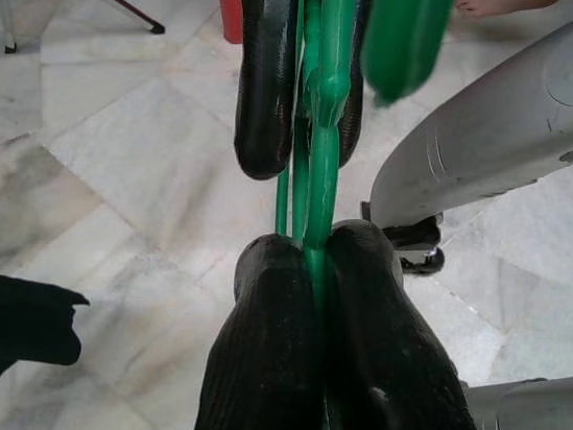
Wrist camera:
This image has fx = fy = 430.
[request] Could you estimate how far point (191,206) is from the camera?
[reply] about 946 millimeters
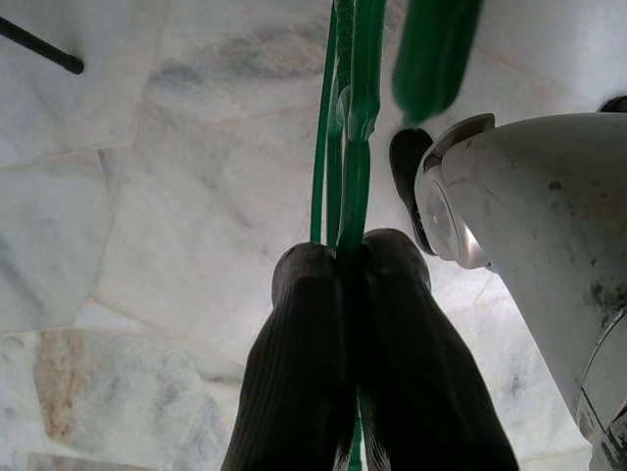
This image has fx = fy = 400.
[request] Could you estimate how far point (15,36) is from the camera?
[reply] about 513 millimeters
